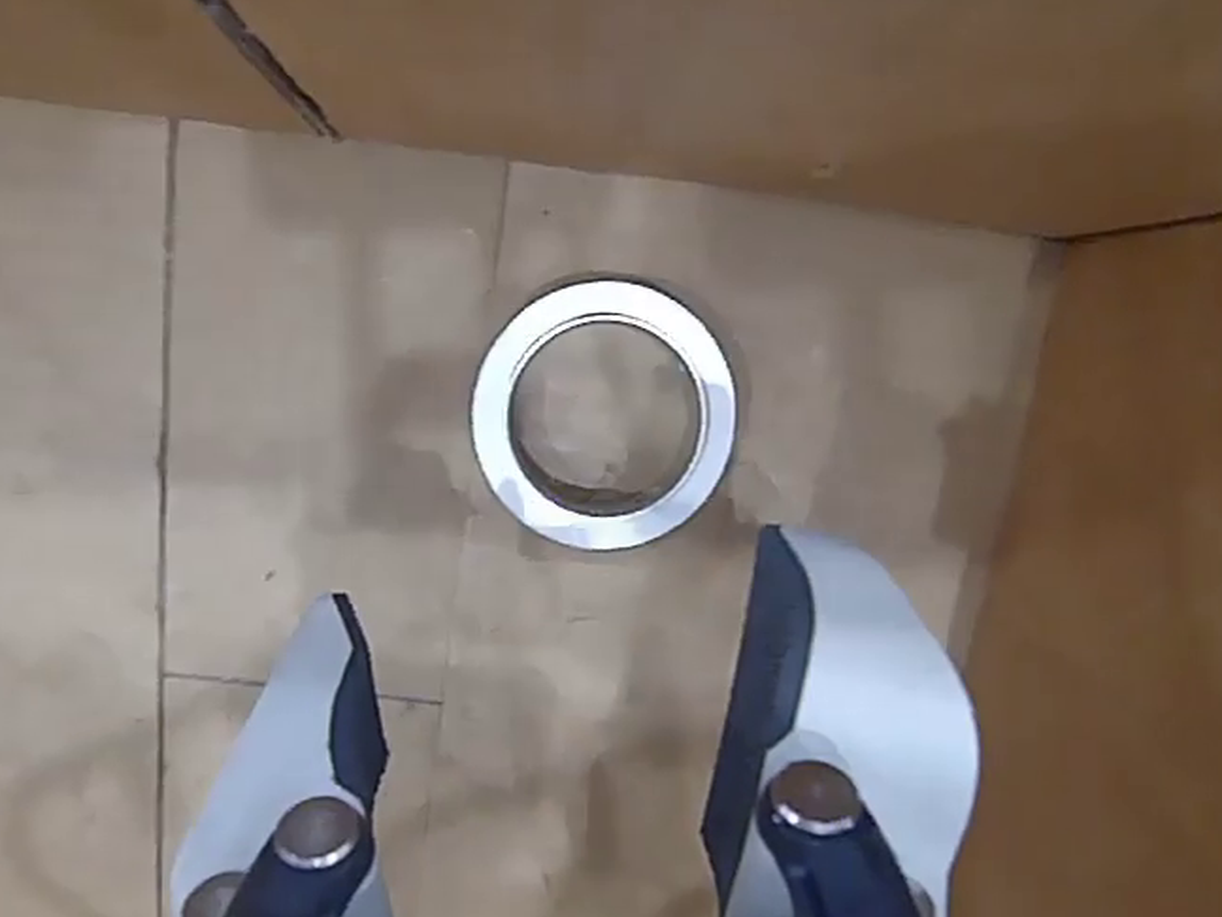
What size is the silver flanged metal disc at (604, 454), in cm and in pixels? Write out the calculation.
Actual size ≈ 5.5 cm
Edges: (604, 278), (604, 550)
Size in the image = 550 − 278 = 272 px
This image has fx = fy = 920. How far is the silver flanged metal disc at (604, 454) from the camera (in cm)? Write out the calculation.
Distance = focal length × actual size ÷ size in the image = 920 × 5.5 ÷ 272 = 18.6 cm
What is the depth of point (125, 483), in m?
0.19
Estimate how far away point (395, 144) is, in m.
0.18
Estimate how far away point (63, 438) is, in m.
0.19
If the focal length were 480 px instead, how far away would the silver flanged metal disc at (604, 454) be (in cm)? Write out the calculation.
Distance = focal length × actual size ÷ size in the image = 480 × 5.5 ÷ 272 = 9.7 cm
